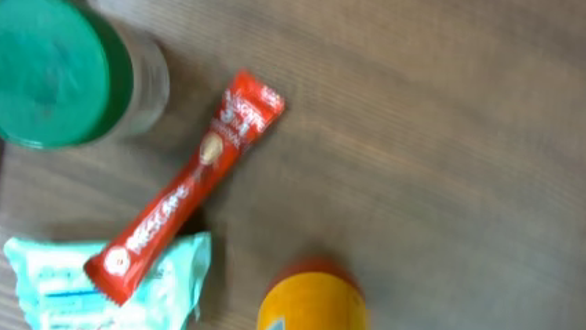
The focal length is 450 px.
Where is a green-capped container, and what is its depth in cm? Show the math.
Pixel: (62, 72)
Opposite edges: (35, 146), (86, 8)
Size in the image = sqrt((86 - 35)^2 + (146 - 8)^2) = 147 px
Physical size ≈ 6.4 cm
Depth = focal length * physical size / size in the image = 450 * 6.4 / 147 = 19.6 cm
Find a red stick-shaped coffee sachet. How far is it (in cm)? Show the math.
Pixel: (253, 107)
Opposite edges: (102, 290), (265, 86)
Size in the image = sqrt((265 - 102)^2 + (290 - 86)^2) = 261 px
Physical size ≈ 15.2 cm
Depth = focal length * physical size / size in the image = 450 * 15.2 / 261 = 26.2 cm
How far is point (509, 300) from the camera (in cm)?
30.5
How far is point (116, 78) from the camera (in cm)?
19.4
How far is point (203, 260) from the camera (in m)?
0.278
